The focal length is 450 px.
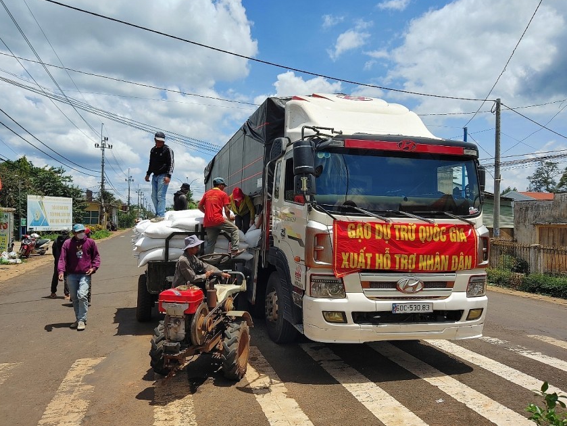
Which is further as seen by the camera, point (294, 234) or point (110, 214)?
point (110, 214)

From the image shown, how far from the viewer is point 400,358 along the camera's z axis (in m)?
5.88

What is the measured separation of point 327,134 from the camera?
5423mm

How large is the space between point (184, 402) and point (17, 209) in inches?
1187

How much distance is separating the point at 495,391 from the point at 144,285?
18.3ft

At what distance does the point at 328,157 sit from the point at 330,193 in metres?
0.44

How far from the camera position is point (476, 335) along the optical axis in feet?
17.4

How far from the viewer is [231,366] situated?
15.4 ft

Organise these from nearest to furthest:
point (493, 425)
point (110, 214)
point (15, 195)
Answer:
point (493, 425), point (15, 195), point (110, 214)

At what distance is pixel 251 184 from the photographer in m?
8.00

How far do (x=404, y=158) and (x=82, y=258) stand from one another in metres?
5.50

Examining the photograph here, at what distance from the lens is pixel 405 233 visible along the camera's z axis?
16.4 feet

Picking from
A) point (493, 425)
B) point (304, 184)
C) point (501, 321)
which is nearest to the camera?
point (493, 425)

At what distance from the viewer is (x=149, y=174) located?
30.2ft

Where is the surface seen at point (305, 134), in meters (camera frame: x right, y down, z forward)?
(0.29, -1.03, 5.83)

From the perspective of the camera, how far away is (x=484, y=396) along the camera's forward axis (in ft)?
15.0

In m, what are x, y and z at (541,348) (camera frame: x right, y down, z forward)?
(3.78, 1.98, 6.55)

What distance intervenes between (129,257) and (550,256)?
17635 millimetres

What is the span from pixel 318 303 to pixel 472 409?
1778 millimetres

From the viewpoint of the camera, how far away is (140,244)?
282 inches

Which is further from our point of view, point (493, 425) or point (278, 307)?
point (278, 307)

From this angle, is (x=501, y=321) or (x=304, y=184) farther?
(x=501, y=321)

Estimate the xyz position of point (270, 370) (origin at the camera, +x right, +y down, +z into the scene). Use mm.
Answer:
(-152, 1871, 5297)
